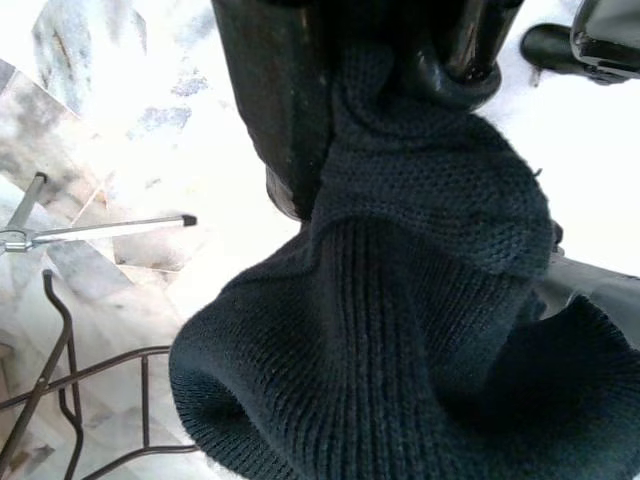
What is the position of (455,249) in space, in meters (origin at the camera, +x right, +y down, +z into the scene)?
(0.019, 0.000, 0.056)

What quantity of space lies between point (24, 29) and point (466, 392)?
1202mm

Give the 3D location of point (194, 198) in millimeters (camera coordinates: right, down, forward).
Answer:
(-300, -114, 943)

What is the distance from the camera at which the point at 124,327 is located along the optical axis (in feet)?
3.726

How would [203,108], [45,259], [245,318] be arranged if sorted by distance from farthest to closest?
[45,259] > [203,108] > [245,318]

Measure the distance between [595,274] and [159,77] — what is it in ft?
2.893

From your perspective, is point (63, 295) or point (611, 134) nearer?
point (611, 134)

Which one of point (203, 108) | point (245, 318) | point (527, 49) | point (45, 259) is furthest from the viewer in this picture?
point (45, 259)

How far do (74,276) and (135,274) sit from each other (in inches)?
8.12

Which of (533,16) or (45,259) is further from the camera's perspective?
(45,259)

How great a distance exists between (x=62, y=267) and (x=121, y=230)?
395 mm

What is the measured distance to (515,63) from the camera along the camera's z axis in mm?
691

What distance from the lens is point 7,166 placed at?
103.4cm

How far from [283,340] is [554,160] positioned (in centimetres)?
80.9

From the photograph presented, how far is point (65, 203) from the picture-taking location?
1.030 metres

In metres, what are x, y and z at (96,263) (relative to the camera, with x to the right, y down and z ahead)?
(-0.610, 0.046, 1.072)

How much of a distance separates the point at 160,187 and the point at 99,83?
26.5 centimetres

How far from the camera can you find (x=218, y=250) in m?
0.980

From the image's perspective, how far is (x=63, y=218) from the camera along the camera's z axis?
1.048m

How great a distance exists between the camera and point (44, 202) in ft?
3.429

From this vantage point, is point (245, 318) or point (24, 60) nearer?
point (245, 318)

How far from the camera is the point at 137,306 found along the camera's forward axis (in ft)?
3.597

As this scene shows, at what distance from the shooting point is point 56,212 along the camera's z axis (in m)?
1.047
